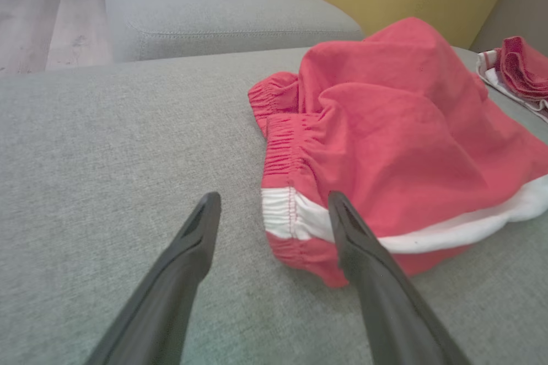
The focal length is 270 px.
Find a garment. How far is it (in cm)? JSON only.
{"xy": [386, 129], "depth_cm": 13.9}
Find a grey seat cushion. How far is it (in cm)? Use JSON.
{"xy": [75, 156], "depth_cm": 16.1}
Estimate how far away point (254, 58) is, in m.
0.314
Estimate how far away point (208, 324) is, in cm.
10.8
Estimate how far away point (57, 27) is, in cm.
124.6
